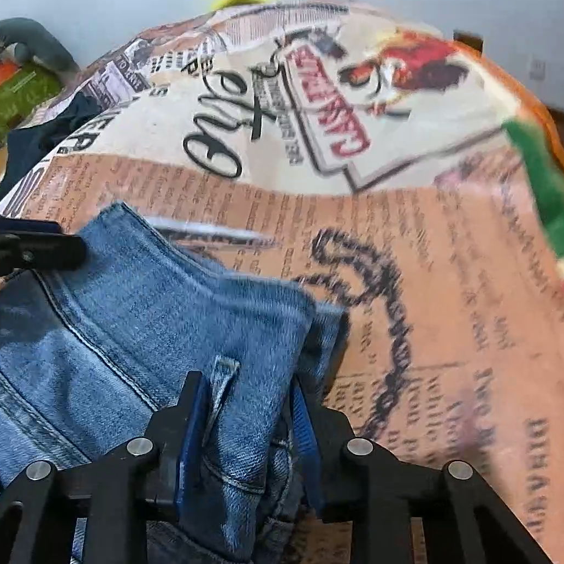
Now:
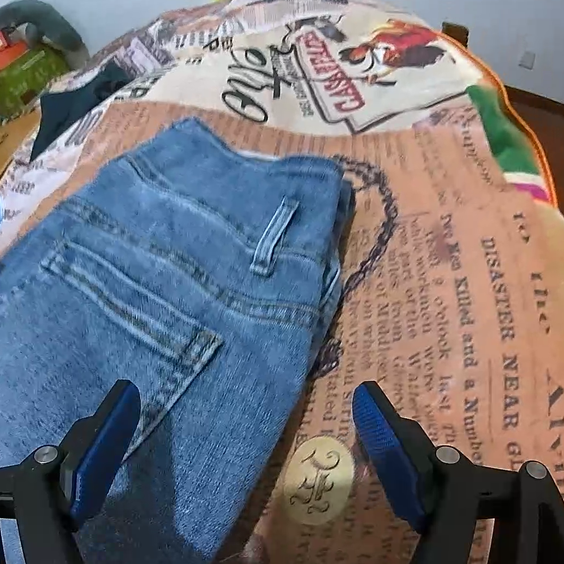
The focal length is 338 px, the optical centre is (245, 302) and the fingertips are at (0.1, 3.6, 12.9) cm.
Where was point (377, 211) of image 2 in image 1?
[379, 352]
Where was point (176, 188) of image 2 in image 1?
[87, 327]
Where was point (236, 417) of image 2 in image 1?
out of view
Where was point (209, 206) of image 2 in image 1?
[122, 366]
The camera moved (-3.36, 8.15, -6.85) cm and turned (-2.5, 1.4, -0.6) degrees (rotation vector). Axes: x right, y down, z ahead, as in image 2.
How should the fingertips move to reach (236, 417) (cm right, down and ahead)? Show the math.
Match in image 1: out of view, so can't triangulate
Estimated depth ≈ 13.1 cm
Right of the camera ≈ -0.4 cm
Down from the camera ≈ 4.7 cm
From the fingertips = (right, down, depth) - fingertips = (-0.4, 4.7, 13.1) - (0.1, 3.6, 12.9) = (-0.5, 1.1, 0.2) cm
Between the fingers? maybe
